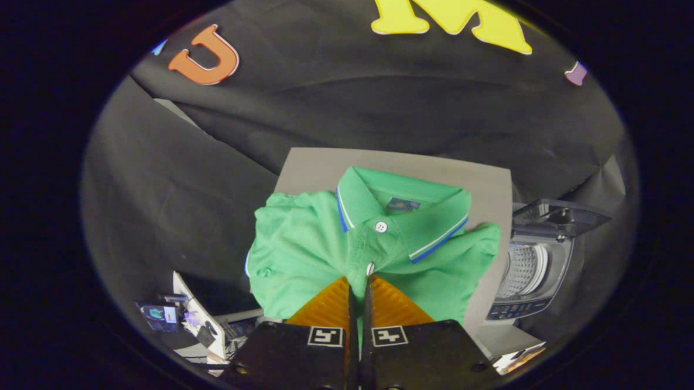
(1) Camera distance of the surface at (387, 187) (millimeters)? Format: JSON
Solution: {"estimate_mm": 201}
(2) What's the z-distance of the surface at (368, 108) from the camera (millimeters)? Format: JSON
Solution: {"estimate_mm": 573}
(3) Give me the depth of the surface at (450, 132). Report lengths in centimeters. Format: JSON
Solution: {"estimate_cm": 64.2}
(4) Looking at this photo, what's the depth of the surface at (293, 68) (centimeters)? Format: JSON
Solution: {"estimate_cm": 39.9}
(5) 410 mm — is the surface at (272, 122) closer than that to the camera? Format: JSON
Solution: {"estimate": false}
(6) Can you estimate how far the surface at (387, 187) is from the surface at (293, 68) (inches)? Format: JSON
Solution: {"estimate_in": 19.5}
